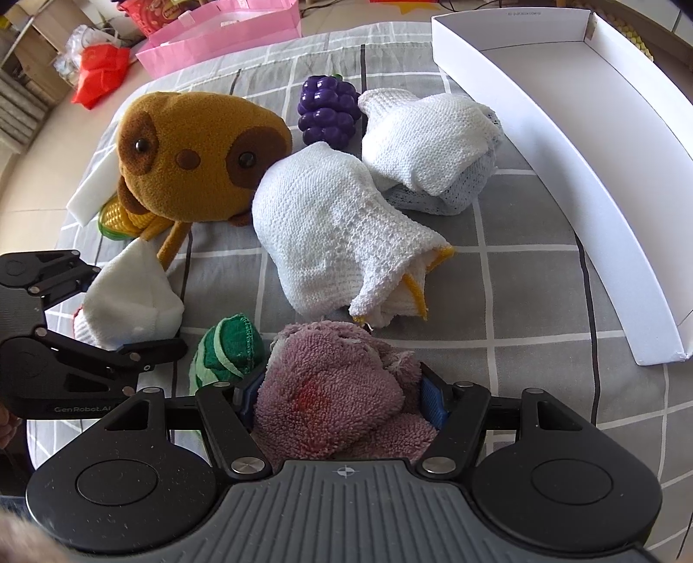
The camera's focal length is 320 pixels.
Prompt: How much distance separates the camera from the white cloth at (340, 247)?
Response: 14.4cm

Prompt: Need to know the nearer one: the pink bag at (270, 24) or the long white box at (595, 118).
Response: the long white box

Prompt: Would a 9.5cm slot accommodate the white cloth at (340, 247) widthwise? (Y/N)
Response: Y

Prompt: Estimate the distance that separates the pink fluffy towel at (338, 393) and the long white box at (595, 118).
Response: 29.1cm

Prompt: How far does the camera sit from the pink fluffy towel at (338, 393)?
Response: 9.8cm

